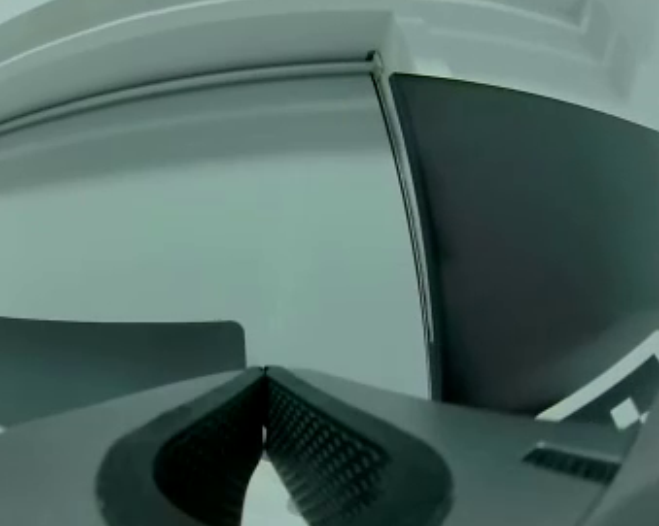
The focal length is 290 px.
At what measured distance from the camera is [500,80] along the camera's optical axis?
2.460 feet

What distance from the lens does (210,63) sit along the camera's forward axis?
2.507ft

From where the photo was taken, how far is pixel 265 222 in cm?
78.0

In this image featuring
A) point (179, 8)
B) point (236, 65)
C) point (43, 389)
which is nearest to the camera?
point (43, 389)

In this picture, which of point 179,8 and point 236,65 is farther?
point 236,65

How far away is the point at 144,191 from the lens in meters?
0.741

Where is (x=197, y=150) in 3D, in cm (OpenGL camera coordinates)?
(-39.1, 34.0, -77.9)

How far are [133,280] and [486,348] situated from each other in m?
0.819

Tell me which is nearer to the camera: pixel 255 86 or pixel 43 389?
pixel 43 389

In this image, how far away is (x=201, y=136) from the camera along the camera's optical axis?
78.7 centimetres

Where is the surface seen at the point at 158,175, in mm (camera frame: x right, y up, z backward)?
(-508, 259, -753)

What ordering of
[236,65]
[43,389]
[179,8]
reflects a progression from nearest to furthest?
[43,389] → [179,8] → [236,65]

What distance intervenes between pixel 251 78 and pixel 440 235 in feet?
2.944

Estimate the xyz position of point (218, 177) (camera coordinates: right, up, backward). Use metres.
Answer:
(-0.315, 0.246, -0.778)

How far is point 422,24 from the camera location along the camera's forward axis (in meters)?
0.708

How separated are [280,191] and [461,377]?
2.246ft

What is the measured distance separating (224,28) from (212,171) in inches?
17.34

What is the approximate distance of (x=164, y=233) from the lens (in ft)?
2.413

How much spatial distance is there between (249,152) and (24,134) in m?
0.971

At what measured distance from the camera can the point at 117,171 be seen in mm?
735

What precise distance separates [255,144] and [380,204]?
406mm

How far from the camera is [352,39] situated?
2.578 ft
